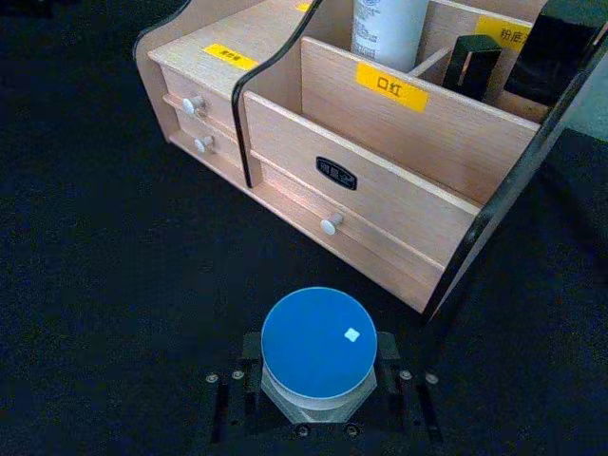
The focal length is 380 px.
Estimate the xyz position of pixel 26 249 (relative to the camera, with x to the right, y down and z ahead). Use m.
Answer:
(-0.207, 0.016, 0.278)

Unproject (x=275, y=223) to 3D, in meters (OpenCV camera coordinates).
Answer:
(-0.020, -0.003, 0.286)

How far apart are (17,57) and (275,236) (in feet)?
1.444

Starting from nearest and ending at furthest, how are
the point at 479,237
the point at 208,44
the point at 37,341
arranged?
the point at 479,237, the point at 37,341, the point at 208,44

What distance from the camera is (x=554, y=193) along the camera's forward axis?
0.293 meters

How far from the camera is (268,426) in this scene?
201mm

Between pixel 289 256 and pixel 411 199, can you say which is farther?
pixel 289 256

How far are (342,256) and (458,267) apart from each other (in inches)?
3.50

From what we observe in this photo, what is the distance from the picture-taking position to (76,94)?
408mm

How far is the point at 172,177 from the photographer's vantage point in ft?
1.056

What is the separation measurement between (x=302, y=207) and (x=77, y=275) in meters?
0.168

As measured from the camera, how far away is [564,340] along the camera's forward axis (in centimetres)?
22.1

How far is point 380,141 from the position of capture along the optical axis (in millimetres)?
260

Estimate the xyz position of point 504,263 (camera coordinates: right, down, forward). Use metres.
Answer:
(0.140, 0.024, 0.255)

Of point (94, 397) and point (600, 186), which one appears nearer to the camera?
point (94, 397)

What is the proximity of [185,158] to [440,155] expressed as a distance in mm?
218

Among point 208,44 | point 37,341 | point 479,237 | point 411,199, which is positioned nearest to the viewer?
point 479,237

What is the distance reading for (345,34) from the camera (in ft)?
0.942

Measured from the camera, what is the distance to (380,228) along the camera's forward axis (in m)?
0.225

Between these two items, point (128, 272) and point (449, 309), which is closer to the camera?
point (449, 309)

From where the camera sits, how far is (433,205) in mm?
183

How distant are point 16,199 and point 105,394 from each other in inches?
7.89

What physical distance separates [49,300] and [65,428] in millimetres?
88
